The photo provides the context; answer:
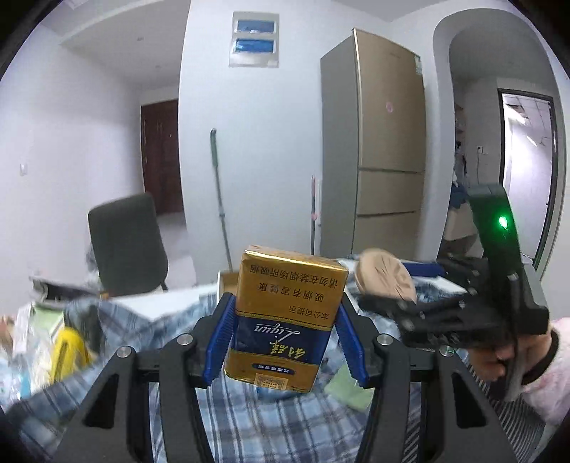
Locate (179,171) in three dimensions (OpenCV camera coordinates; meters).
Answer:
(-1.875, -1.227, 3.438)

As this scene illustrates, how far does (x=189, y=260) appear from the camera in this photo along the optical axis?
2201mm

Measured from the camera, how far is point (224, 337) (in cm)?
9.2

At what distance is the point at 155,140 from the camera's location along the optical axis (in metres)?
3.103

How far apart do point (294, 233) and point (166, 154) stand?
3.100m

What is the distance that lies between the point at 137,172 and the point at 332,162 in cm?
340.7

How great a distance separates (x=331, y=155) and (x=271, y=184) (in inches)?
17.19

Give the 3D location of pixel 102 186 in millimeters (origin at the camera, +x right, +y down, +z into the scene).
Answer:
(-2206, -654, 1901)

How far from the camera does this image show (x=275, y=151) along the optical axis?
1.346m

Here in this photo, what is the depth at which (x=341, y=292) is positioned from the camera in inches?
4.12

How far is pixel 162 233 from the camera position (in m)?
2.927

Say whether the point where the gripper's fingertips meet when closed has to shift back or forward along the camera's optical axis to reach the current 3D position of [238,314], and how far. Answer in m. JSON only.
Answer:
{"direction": "back", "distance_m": 0.023}

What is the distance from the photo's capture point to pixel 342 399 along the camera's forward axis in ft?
0.766

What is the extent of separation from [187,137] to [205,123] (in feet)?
0.459

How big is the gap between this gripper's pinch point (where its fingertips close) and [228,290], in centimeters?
36.8

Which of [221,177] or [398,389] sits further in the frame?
[221,177]

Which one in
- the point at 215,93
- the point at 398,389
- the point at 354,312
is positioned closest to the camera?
the point at 398,389

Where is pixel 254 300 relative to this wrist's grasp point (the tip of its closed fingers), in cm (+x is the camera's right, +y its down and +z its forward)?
(-1.5, -0.5, -2.4)

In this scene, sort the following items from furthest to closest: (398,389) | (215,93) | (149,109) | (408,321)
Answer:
(149,109)
(215,93)
(408,321)
(398,389)

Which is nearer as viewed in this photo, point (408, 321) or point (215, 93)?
point (408, 321)

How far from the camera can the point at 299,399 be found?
0.240 m

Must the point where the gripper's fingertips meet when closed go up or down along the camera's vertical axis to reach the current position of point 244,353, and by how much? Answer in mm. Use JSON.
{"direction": "down", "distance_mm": 29}

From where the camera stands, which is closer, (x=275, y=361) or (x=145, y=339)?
(x=275, y=361)

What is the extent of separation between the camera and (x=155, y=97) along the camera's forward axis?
277.7 centimetres

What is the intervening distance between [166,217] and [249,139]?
3.078 metres

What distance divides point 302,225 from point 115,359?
5.126 ft

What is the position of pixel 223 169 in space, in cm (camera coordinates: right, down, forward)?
(-38.6, -45.0, 129.9)
